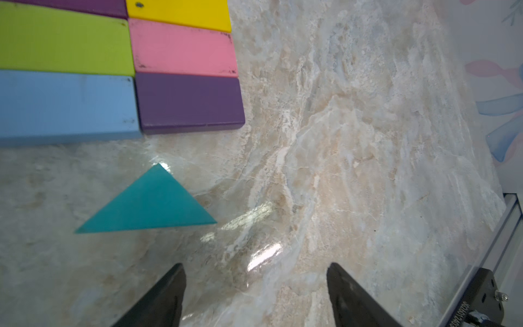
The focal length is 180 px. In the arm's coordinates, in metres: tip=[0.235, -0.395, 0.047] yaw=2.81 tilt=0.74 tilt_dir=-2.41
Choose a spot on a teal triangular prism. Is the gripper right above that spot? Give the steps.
Teal triangular prism: pixel (155, 203)
Spot straight below the gripper: (237, 252)
Gap right in the image ≈ -0.052 m
Gap up in the image ≈ 0.032 m
Image right, in the arm's axes = (cos(yaw), sin(yaw)) = (cos(2.81), sin(2.81)) = (-0.946, 0.326)
Image up, in the arm's axes = (-sin(yaw), cos(yaw)) = (-0.326, -0.946)
Move = gap right * image right + gap up * image up = -0.052 * (-0.946, 0.326) + 0.032 * (-0.326, -0.946) = (0.039, -0.047) m
Goal = tip + move = (0.235, -0.395) + (0.039, -0.047) = (0.274, -0.442) m
Distance to move = sqrt(0.039^2 + (-0.047)^2) = 0.061 m
Lined up (within 0.02 m)? 0.061 >= 0.02, so no
